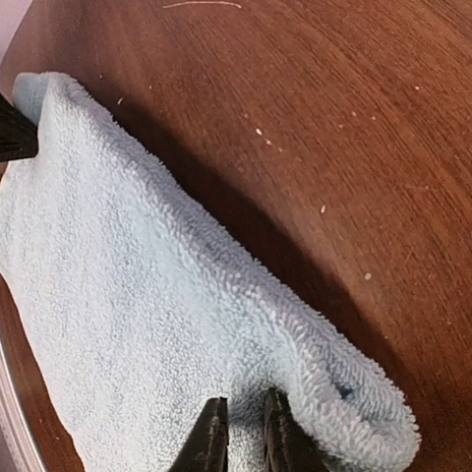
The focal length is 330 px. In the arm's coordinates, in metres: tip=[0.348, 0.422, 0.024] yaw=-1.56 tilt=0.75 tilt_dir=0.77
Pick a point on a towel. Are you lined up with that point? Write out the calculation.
Towel: at (152, 317)
Where the gripper would land if lowered vertically: (247, 412)
Error right in the image ≈ -0.040 m
Error up in the image ≈ 0.027 m
Image right, in the arm's axes = (cos(yaw), sin(yaw)) = (cos(-1.56), sin(-1.56)) = (0.011, -1.000)
Image up, in the arm's axes = (-sin(yaw), cos(yaw)) = (1.000, 0.011)
Move = error right · image right + error up · image up = -0.040 · (0.011, -1.000) + 0.027 · (1.000, 0.011) = (0.027, 0.040) m
New position = tip + move = (0.348, 0.422) + (0.027, 0.040) = (0.375, 0.462) m
Length of the move = √(0.027² + 0.040²) = 0.048 m
Lined up (within 0.02 m)? 0.048 ≥ 0.02, so no
